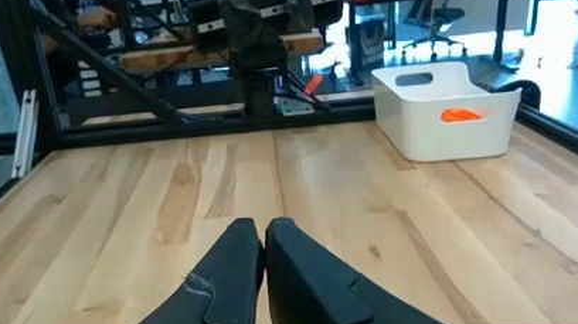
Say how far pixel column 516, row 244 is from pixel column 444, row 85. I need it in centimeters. 37.4 centimetres.
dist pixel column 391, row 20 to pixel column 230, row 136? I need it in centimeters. 380.8 centimetres.
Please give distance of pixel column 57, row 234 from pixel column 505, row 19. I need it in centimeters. 466.9 centimetres.
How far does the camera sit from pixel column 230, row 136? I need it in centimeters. 74.5 centimetres.
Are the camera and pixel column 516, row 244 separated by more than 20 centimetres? Yes.
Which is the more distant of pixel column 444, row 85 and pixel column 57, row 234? Pixel column 444, row 85.
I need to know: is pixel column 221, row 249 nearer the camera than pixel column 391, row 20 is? Yes.
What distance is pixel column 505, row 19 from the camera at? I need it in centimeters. 438.9 centimetres.
